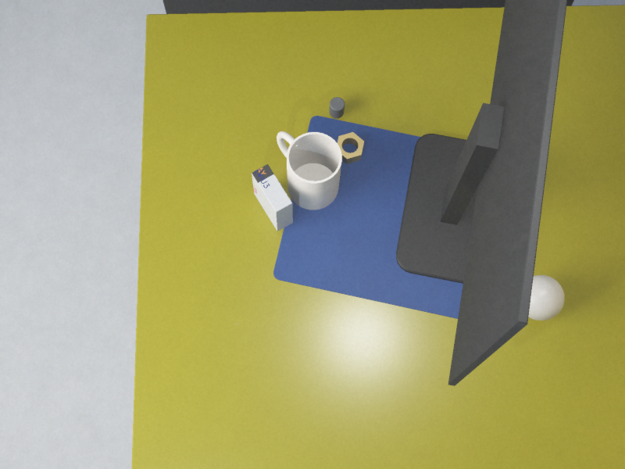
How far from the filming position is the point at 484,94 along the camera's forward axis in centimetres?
132.2

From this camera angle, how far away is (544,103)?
0.77 m

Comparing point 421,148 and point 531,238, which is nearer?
point 531,238

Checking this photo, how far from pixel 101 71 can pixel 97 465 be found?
1005 millimetres

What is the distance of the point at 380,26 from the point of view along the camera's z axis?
1.36 meters

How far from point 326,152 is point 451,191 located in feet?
0.62

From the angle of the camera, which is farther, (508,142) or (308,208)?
(308,208)

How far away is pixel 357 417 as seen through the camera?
116.6 centimetres

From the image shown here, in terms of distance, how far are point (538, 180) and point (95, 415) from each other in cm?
149.8

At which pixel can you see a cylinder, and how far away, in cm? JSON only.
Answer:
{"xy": [337, 107], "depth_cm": 127.9}

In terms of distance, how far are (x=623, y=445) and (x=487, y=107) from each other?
0.51 meters

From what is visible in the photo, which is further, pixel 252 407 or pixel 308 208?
pixel 308 208

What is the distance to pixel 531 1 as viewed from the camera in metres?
0.96

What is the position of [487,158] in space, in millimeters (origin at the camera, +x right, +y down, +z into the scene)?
(207, -90, 1013)

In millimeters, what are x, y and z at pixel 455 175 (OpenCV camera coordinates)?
(192, -79, 1150)

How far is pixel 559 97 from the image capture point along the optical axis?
1.32 meters

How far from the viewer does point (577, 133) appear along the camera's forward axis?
1.30 metres

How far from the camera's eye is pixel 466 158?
106.0cm

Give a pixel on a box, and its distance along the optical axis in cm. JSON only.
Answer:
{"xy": [273, 197], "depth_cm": 117.2}
